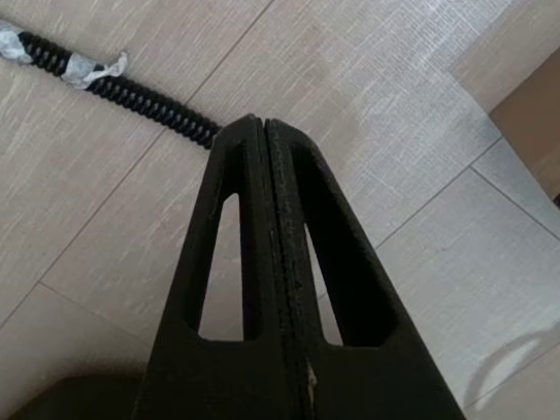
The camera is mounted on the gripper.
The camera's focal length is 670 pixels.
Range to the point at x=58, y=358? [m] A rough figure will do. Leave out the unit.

0.62

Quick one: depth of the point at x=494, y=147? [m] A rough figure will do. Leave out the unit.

0.53

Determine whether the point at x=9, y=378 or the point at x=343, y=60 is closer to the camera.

point at x=343, y=60

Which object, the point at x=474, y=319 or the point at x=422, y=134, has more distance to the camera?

point at x=474, y=319

